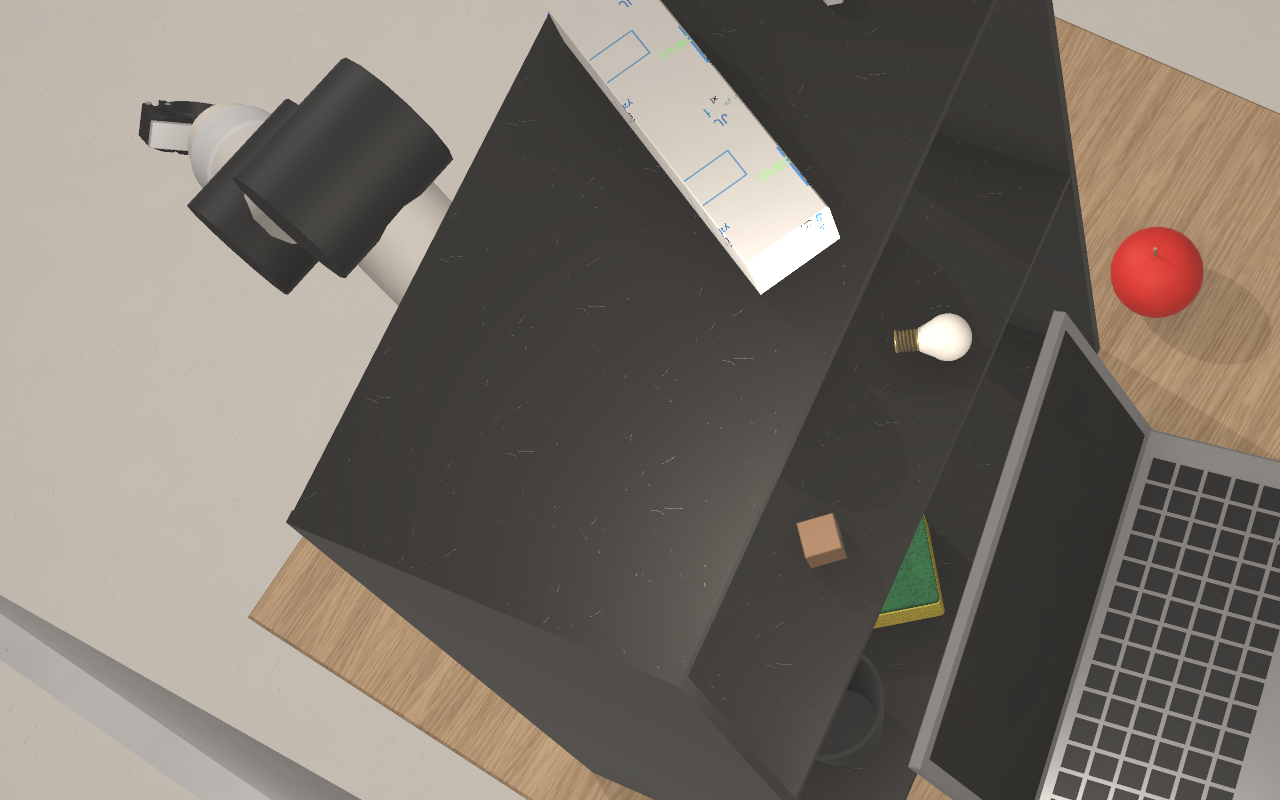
What distance is the bulb located at 937,338 from the camera at in meters? A rough figure will do. Reply in plain English. Somewhere near 1.3 meters.
What distance is the box located at 700,134 from the camera at in meters? A rough figure will do. Reply in plain English. Somewhere near 1.1 meters.
What distance is the block located at 821,540 from the camera at in meters? A rough figure will do. Reply in plain English. Somewhere near 1.3 meters.
What distance is the laptop located at 1113,611 from the camera at in meters? A rough figure will do. Reply in plain English. Somewhere near 1.5 meters.
